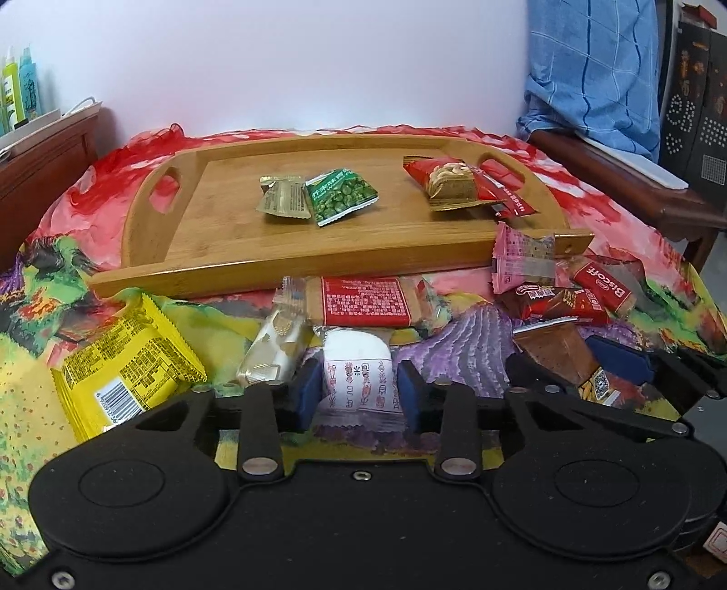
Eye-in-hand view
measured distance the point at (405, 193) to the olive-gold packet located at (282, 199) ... 11.1 cm
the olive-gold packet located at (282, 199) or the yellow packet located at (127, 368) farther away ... the olive-gold packet
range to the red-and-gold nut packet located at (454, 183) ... 25.0 cm
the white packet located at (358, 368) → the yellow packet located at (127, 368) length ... 11.9 cm
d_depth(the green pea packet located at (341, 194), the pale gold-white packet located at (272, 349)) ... 8.7 cm
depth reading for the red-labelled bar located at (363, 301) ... 18.4 cm
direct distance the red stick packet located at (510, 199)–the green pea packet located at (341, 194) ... 14.2 cm
